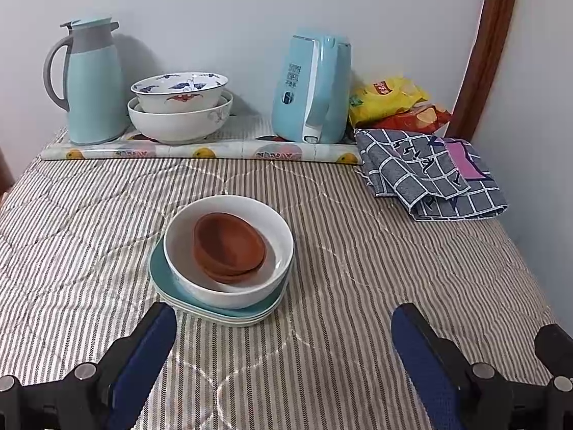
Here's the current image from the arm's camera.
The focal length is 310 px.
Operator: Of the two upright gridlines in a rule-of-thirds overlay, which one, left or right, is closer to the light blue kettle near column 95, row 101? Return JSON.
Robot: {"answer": "left"}
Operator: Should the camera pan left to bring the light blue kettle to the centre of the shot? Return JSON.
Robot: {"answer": "yes"}
